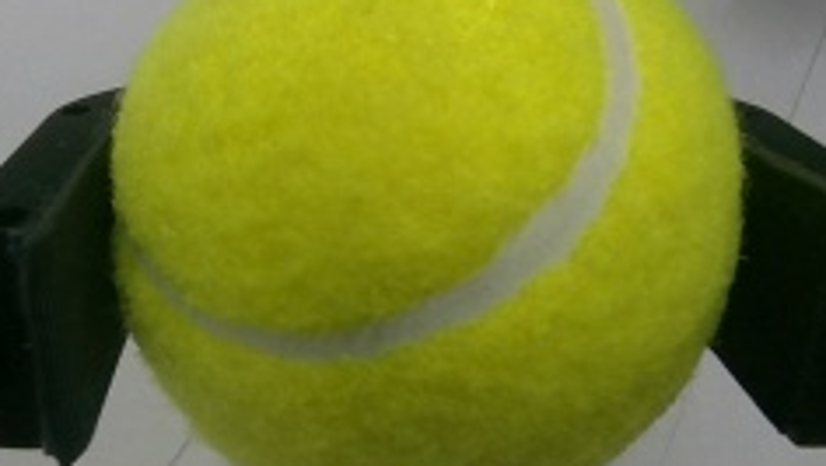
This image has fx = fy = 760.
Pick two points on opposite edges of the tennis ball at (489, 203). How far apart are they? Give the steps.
Real span: about 6.3 cm
Edge pixels: (117, 203), (736, 203)
Apparent span = 736 - 117 = 619 px
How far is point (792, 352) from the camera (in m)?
0.085
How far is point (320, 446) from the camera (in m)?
0.071
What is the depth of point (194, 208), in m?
0.072
